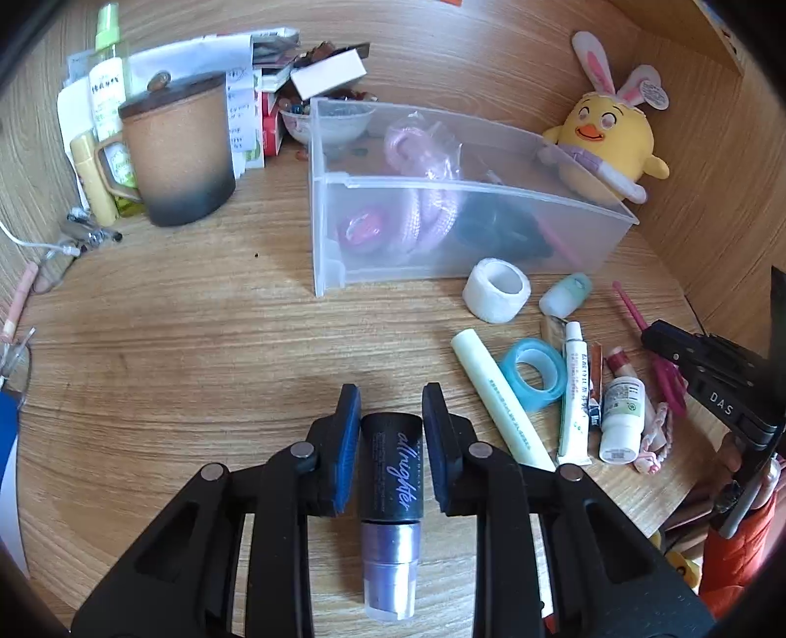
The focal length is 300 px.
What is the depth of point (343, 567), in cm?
9.2
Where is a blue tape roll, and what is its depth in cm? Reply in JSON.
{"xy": [536, 353], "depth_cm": 16.0}
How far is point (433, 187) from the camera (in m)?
0.132
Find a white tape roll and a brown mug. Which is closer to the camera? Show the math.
White tape roll: pixel (492, 302), depth ≈ 17.2 cm
Brown mug: pixel (176, 127), depth ≈ 13.2 cm
Depths: 13.2 < 17.2
Closer to the camera: brown mug
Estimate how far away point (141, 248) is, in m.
0.177
